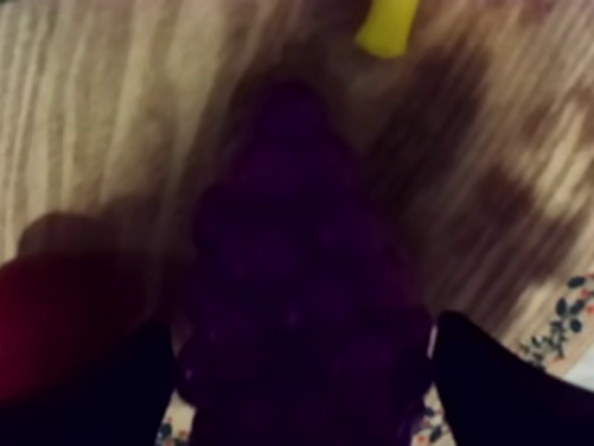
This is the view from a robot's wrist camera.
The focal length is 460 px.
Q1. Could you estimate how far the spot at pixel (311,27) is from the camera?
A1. 10.7cm.

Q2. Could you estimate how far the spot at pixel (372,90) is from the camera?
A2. 11.4cm.

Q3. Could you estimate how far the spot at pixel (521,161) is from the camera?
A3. 12.1cm.

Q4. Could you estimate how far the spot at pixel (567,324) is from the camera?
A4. 13.8cm.

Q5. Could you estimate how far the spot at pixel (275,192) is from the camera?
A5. 9.3cm.

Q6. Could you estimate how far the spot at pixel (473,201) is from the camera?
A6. 12.6cm.

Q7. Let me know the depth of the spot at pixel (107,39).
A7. 10.6cm.

